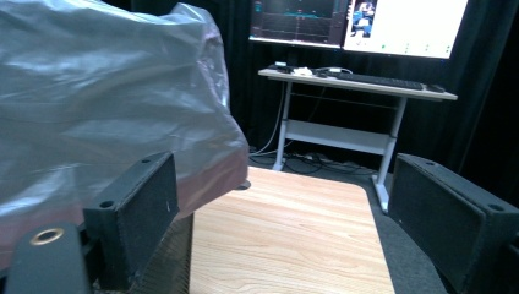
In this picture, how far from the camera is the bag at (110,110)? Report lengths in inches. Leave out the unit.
4.0
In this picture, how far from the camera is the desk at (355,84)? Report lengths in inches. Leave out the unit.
54.4
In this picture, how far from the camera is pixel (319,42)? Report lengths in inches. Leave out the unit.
67.1
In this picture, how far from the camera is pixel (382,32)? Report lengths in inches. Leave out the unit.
61.5
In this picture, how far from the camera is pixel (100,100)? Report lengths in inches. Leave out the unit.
3.8
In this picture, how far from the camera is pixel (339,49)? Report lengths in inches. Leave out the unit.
66.8
